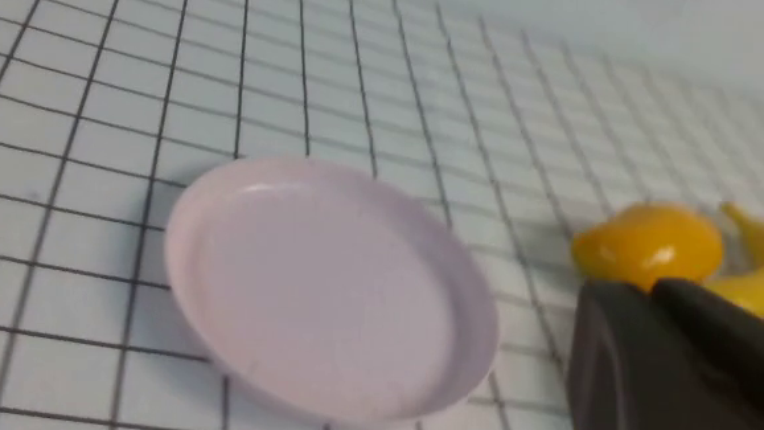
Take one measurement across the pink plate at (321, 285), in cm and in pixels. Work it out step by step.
Real size ≈ 18.0 cm
Edges: (170, 216), (486, 374)
Size in pixels = sqrt((486 - 170)^2 + (374 - 216)^2) = 353 px
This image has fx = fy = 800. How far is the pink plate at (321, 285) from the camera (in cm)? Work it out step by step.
Distance = focal length * real size / size in pixels = 800 * 18.0 / 353 = 40.8 cm
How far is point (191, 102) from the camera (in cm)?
51.8
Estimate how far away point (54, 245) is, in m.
0.390
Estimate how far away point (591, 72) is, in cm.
81.1
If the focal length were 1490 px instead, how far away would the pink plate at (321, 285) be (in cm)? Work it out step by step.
Distance = focal length * real size / size in pixels = 1490 * 18.0 / 353 = 76.0 cm
